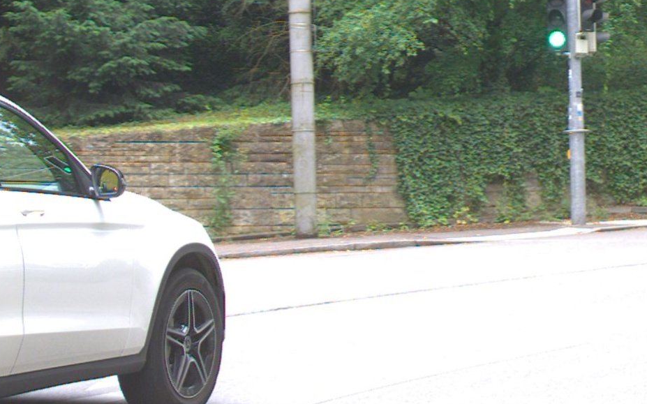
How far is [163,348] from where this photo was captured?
36.9 ft

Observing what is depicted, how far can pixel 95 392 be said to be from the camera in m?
10.9

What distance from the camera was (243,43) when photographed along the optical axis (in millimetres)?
38472

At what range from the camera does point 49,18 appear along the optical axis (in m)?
33.3

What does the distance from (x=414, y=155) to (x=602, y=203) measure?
2960mm

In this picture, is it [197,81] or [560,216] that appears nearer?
[560,216]

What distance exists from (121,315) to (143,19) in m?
23.4

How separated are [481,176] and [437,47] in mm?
2922

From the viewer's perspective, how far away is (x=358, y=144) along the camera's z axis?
32.4 metres

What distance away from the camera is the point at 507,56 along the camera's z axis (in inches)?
1331

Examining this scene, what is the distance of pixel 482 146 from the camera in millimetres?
32939

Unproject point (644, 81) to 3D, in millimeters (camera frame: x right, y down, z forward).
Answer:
(5036, -1883, 37350)

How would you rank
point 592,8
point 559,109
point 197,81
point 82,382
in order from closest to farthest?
point 82,382 → point 592,8 → point 559,109 → point 197,81

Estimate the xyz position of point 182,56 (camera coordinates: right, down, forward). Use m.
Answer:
(-2.03, -2.09, 34.52)

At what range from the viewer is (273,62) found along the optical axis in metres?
39.0

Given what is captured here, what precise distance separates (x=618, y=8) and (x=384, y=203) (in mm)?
4165

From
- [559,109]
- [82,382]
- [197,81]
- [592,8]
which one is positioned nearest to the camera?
[82,382]

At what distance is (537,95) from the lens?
111 feet

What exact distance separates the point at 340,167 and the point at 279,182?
88 cm

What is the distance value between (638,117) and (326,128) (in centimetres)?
535

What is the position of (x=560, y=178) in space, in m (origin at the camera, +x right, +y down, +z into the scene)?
(3.31, -0.33, 33.39)

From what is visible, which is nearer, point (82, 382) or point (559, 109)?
point (82, 382)
